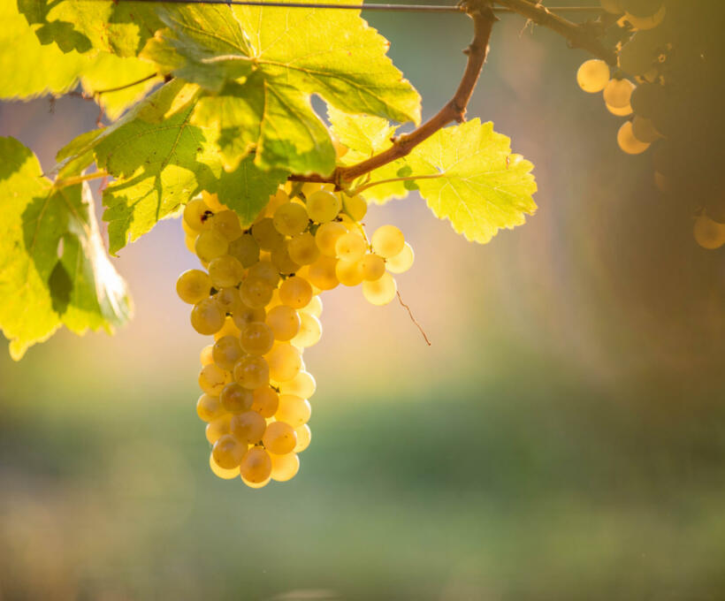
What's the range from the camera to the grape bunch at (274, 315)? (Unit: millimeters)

335mm

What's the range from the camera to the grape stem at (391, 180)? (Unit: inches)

12.5in

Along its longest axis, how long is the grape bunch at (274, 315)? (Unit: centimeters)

13.7cm

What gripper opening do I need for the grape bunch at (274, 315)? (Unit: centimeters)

9.6cm

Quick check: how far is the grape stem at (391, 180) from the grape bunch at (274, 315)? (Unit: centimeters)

8.0cm

